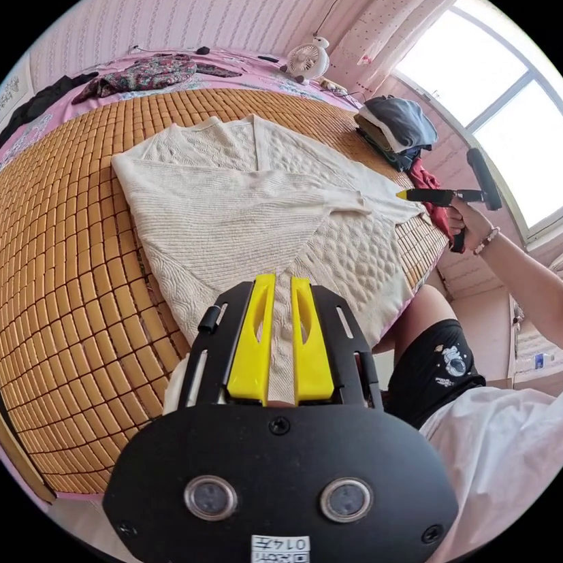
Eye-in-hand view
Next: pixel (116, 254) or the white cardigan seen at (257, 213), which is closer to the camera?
Pixel (116, 254) is closer to the camera.
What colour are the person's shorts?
The shorts are black.
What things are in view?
There is a knitted sweater, a tiled mat, a stack of folded clothes, a fan, a window, a curtain, a person and two grippers.
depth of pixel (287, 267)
I'd estimate 25.0cm.
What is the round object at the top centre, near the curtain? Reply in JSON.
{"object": "fan"}
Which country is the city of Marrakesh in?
Marrakesh is in Morocco.
